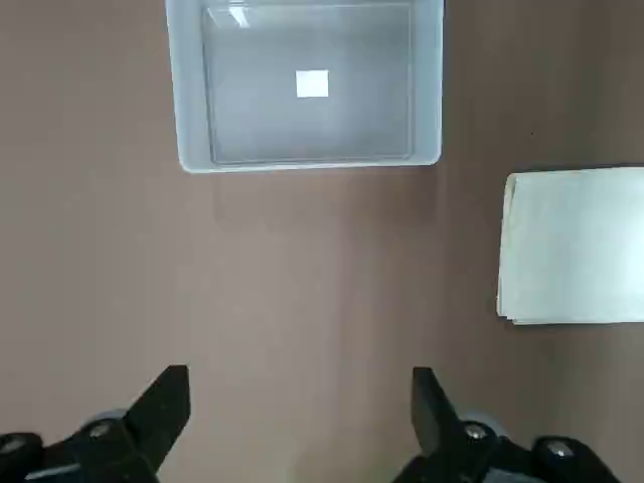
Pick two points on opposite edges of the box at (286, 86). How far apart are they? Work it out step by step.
Physical size ≈ 32.2 cm
Opposite edges: (173, 86), (441, 86)
Size in pixels = 441 − 173 = 268 px
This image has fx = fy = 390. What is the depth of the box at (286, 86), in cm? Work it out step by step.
Depth = focal length × physical size ÷ size in pixels = 390 × 32.2 ÷ 268 = 46.9 cm
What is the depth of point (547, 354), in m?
0.634
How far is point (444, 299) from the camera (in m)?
0.616
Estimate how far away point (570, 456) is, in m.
0.086
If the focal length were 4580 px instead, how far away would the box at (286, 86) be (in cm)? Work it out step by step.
Depth = focal length × physical size ÷ size in pixels = 4580 × 32.2 ÷ 268 = 550.3 cm
